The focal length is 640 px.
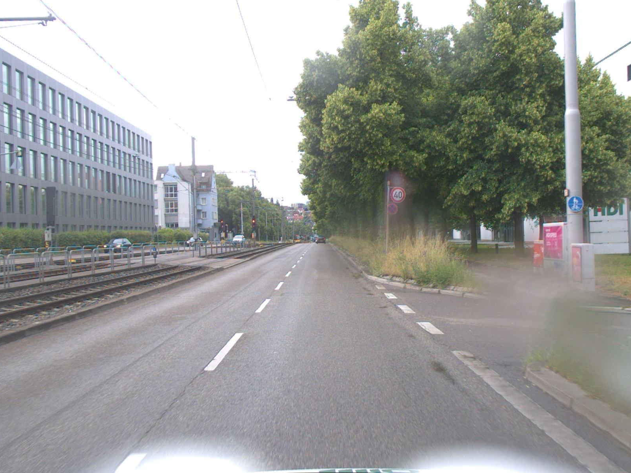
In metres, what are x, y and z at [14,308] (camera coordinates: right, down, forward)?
(-7.32, 1.68, 15.75)

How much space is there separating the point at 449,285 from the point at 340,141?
1120cm

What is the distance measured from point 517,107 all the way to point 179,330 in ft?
72.9

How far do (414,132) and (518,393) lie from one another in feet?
83.8

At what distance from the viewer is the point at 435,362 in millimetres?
7966

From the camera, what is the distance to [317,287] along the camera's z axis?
1965 cm

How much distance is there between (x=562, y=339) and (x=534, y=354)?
363mm

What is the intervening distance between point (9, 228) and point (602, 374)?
171 ft

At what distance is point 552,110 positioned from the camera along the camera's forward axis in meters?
29.3

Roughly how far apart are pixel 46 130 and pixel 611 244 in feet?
184

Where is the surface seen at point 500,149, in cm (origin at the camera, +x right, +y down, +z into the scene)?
(822, -369, 2802)

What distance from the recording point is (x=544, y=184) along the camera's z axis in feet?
91.8

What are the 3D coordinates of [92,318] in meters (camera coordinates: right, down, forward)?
(-4.28, 1.50, 12.38)

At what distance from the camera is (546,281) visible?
18967 mm

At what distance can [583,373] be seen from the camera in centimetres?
623

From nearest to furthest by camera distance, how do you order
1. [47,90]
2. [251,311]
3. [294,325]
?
[294,325], [251,311], [47,90]

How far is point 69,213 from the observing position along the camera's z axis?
73495 mm

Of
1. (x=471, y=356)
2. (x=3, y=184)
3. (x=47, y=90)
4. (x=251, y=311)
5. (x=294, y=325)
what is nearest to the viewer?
(x=471, y=356)

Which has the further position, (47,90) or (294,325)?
(47,90)

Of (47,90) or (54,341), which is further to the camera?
(47,90)

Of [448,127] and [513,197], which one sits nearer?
[513,197]

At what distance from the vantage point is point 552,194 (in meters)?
31.7

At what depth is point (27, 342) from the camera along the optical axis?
31.5 feet
